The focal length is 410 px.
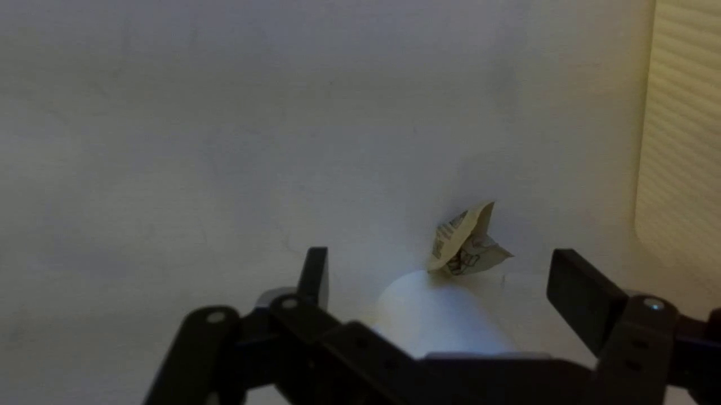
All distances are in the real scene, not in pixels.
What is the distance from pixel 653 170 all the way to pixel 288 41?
189 mm

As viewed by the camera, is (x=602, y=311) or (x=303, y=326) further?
(x=602, y=311)

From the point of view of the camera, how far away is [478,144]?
19.9cm

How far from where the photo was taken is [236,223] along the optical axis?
19.6 cm

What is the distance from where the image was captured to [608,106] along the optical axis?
20.1cm

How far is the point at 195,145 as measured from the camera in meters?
0.173

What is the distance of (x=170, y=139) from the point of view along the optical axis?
169 millimetres

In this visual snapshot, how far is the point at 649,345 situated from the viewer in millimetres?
91

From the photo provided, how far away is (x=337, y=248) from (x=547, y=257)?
13.1 cm

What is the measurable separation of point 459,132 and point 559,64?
0.171 ft

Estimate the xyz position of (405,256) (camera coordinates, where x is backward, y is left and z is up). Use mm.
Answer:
(-229, -24, -29)

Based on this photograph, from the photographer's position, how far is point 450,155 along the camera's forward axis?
0.655 feet

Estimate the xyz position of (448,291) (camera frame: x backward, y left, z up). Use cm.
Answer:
(-22.6, -4.7, -4.8)

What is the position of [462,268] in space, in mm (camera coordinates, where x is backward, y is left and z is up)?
(-212, -51, -33)

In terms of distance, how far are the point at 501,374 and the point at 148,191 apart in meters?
0.158

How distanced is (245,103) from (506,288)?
190 mm

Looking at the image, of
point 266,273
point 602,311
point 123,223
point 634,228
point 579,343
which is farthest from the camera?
point 579,343

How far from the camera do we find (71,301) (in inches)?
7.91

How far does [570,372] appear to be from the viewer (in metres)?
0.091

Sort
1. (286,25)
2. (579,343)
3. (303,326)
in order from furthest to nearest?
(579,343)
(286,25)
(303,326)

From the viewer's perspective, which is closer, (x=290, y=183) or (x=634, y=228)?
(x=290, y=183)

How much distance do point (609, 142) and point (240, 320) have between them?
20.0 cm
